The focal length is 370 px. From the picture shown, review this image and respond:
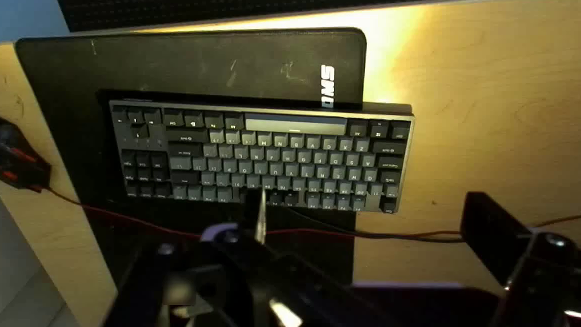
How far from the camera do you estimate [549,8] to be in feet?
1.14

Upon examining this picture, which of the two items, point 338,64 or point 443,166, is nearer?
point 338,64

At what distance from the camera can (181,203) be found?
20.81 inches

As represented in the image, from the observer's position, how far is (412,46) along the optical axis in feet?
1.25

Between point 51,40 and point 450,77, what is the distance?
44.7cm

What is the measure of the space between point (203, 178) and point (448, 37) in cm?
33.1

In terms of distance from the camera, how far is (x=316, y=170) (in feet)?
1.50

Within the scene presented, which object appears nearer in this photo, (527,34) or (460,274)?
(527,34)

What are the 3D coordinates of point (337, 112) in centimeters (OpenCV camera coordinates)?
(5.2, -5.7, 40.9)

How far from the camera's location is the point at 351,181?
1.497 feet

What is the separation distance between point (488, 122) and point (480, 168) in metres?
0.06

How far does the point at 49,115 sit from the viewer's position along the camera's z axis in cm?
47.5

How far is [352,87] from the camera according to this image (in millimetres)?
411

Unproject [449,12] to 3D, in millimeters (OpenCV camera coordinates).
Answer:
(158, -150, 360)

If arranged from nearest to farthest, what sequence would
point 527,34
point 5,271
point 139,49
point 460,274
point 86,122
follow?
point 527,34 → point 139,49 → point 86,122 → point 460,274 → point 5,271

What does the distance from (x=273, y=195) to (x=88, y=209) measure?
0.942ft

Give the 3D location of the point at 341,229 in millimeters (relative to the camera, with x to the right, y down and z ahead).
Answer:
(73, 95, 527)

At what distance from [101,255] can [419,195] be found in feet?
1.66

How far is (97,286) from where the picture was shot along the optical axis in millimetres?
654

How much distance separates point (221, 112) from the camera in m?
0.42

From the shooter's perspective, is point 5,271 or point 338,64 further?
point 5,271

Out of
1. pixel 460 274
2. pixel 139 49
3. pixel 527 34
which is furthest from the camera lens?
pixel 460 274

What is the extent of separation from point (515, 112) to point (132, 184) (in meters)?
0.48
